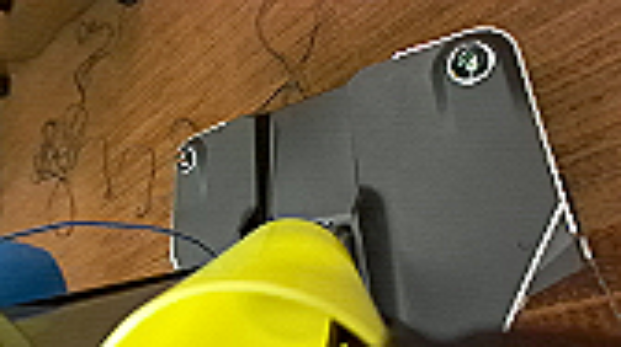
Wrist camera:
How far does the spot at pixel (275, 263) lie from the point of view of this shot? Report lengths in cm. about 11.1 centimetres
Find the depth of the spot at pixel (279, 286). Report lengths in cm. about 9.0 centimetres
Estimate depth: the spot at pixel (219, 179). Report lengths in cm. about 65.1 centimetres
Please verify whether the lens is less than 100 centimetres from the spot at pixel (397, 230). yes
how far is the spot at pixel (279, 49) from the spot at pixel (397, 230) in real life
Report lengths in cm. about 59.2 centimetres
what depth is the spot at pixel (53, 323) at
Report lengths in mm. about 204 millimetres
